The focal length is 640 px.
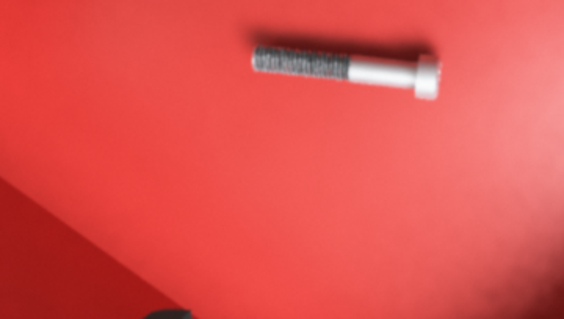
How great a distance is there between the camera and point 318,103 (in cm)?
19.4

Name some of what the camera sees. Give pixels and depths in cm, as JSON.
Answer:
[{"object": "bin", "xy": [312, 230], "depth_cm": 21.2}, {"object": "bolt", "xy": [353, 68], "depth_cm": 17.6}]

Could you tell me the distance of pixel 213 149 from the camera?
0.689 ft

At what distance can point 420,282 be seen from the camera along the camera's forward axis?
209mm

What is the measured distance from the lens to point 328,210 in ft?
0.68

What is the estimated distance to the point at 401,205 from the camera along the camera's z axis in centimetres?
19.9

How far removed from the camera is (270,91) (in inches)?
7.75

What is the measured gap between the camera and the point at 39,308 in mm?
208

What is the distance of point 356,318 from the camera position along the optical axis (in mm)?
221
